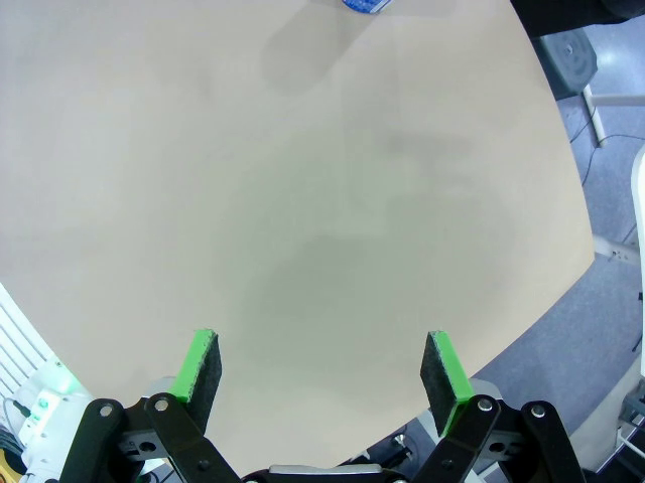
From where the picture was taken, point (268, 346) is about 325 mm away.
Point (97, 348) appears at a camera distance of 285 mm.
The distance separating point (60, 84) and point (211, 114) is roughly 141 mm.
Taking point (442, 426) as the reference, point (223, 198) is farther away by 182 mm.
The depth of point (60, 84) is 224 mm.
